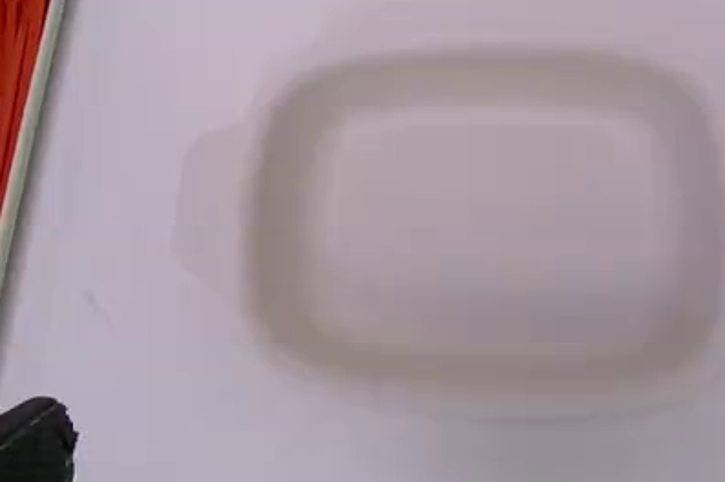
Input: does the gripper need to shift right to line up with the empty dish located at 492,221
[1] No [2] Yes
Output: 2
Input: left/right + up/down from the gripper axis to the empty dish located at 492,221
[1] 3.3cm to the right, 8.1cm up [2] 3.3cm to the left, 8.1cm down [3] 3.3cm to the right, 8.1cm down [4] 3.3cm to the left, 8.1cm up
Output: 3
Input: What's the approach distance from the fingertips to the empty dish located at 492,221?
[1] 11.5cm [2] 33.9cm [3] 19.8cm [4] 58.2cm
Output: 3
